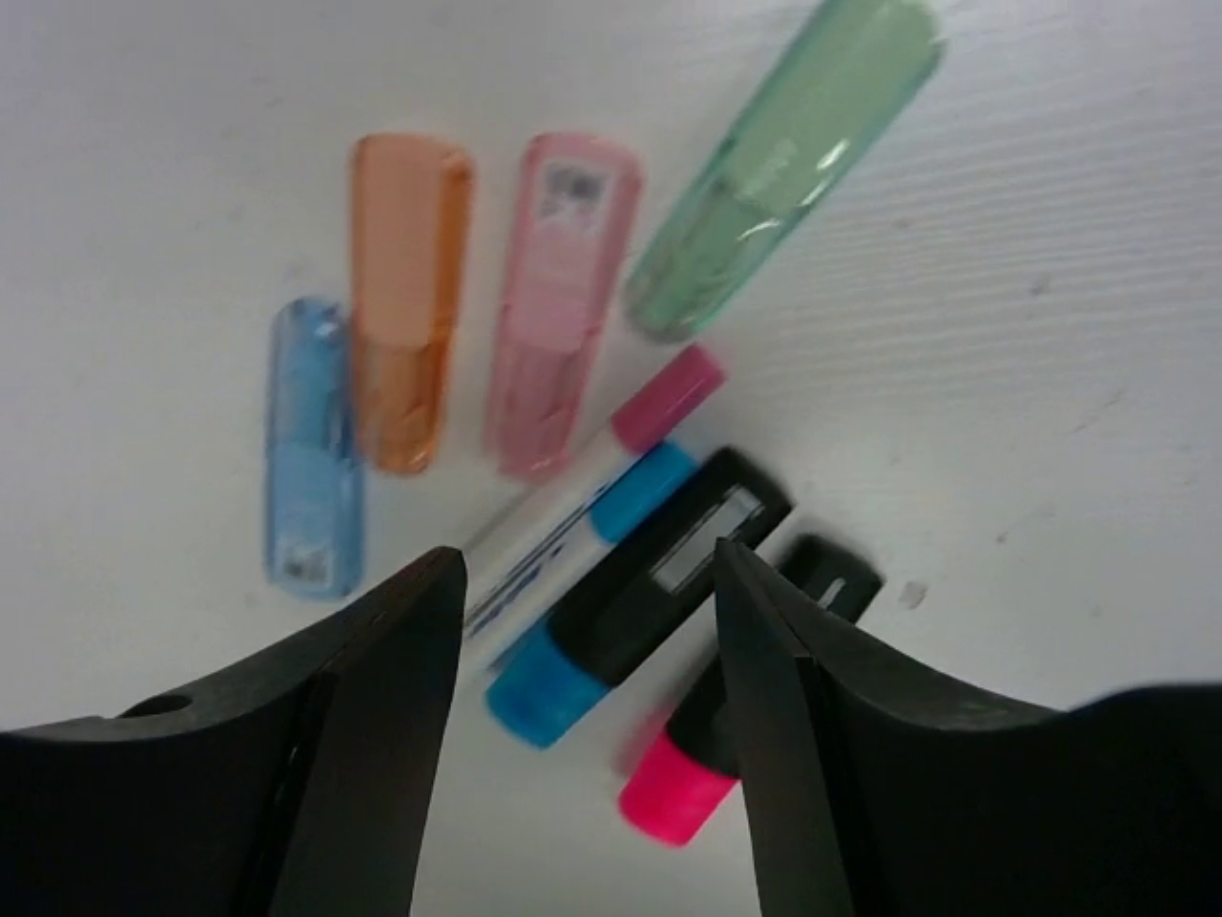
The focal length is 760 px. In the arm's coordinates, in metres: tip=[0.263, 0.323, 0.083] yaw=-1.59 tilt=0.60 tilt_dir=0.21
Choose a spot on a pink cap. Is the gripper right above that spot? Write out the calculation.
Pink cap: pixel (646, 419)
Going straight down, the gripper lands at: (624, 484)
Gap right in the picture ≈ 0.006 m
Gap up in the picture ≈ 0.017 m
Picture right, in the arm's axes = (cos(yaw), sin(yaw)) = (cos(-1.59), sin(-1.59)) = (-0.019, -1.000)
Picture up, in the arm's axes = (-sin(yaw), cos(yaw)) = (1.000, -0.019)
Move = gap right · picture right + gap up · picture up = 0.006 · (-0.019, -1.000) + 0.017 · (1.000, -0.019) = (0.017, -0.006) m
New position = tip + move = (0.263, 0.323) + (0.017, -0.006) = (0.280, 0.317) m
Length of the move = √(0.017² + (-0.006)²) = 0.018 m
Lined up (within 0.02 m)? 0.018 < 0.02, so yes
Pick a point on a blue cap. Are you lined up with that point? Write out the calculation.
Blue cap: pixel (541, 696)
Going straight down, the gripper lands at: (624, 484)
Gap right in the picture ≈ -0.023 m
Gap up in the picture ≈ -0.062 m
Picture right, in the arm's axes = (cos(yaw), sin(yaw)) = (cos(-1.59), sin(-1.59)) = (-0.019, -1.000)
Picture up, in the arm's axes = (-sin(yaw), cos(yaw)) = (1.000, -0.019)
Move = gap right · picture right + gap up · picture up = -0.023 · (-0.019, -1.000) + (-0.062) · (1.000, -0.019) = (-0.062, 0.024) m
New position = tip + move = (0.263, 0.323) + (-0.062, 0.024) = (0.201, 0.347) m
Length of the move = √((-0.062)² + 0.024²) = 0.066 m
Lined up (within 0.02 m)? 0.066 ≥ 0.02, so no
